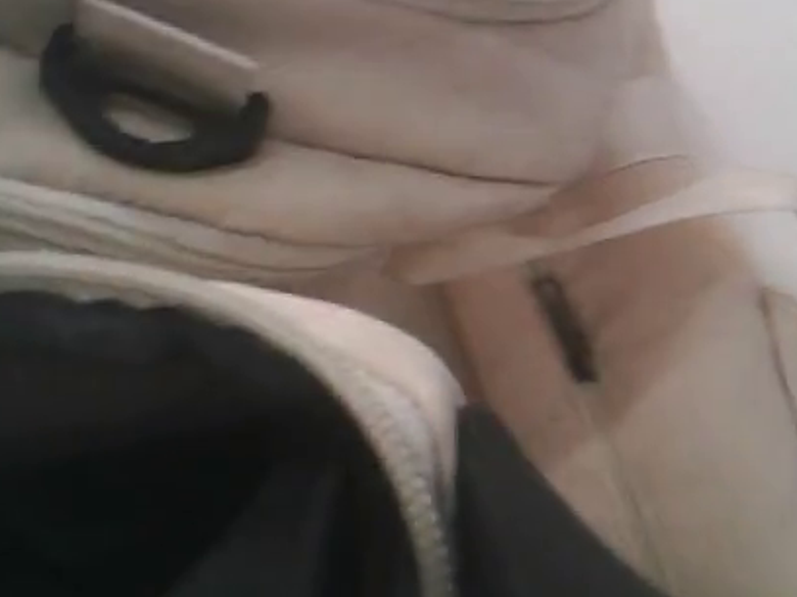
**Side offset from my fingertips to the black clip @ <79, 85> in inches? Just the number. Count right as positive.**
-2.6

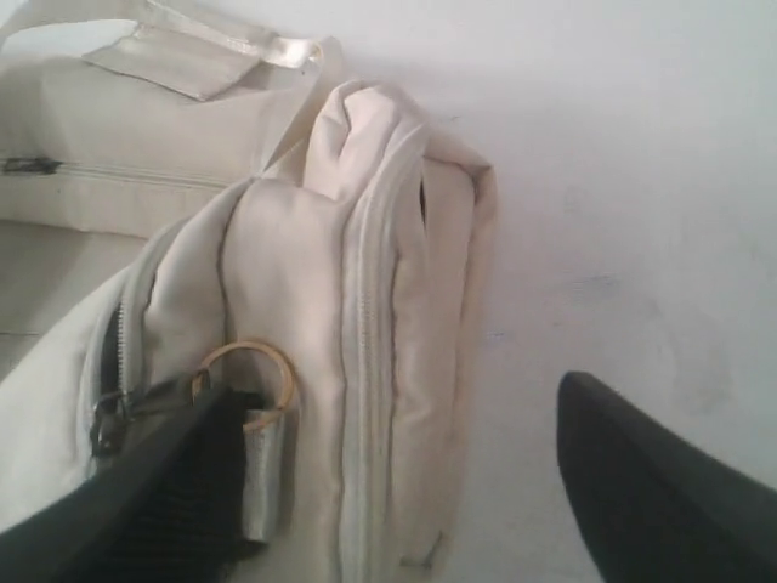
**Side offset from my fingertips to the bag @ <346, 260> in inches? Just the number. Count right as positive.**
-0.5

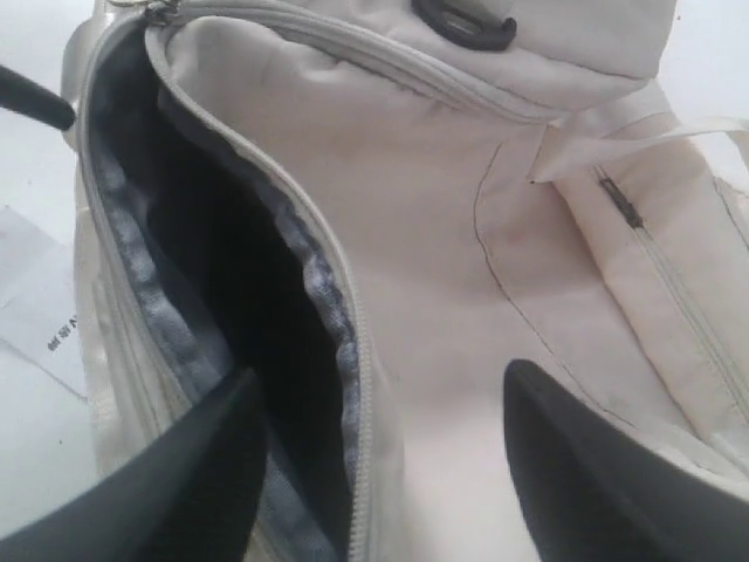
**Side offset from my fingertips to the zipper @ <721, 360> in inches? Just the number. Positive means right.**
7.9

